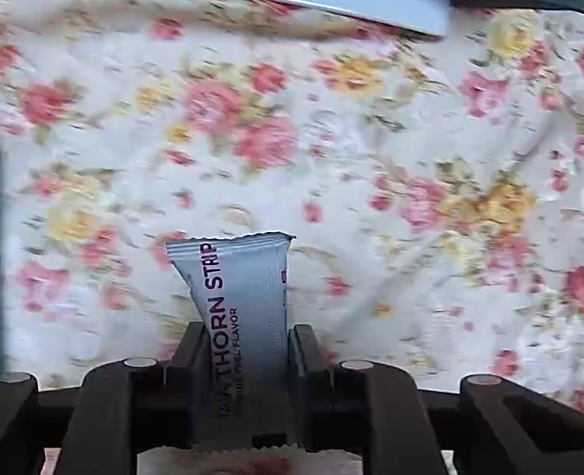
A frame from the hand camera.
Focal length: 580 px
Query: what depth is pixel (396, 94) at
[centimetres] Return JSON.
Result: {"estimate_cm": 26.0}
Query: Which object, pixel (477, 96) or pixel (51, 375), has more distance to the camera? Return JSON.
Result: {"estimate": "pixel (477, 96)"}
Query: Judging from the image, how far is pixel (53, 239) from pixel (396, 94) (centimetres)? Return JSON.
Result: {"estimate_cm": 16.6}
